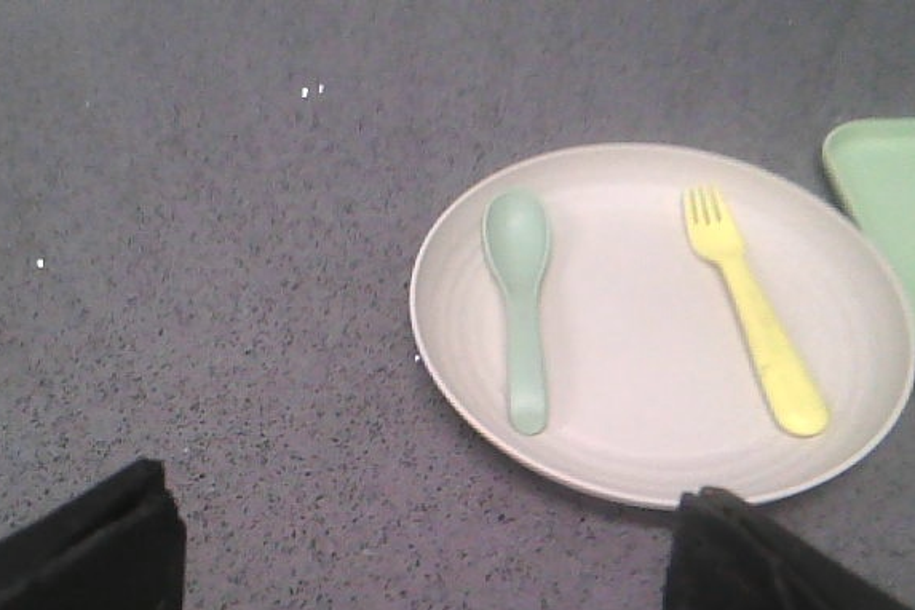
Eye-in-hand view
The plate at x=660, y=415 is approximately 21.9 centimeters in width.
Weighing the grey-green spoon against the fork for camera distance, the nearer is the fork.
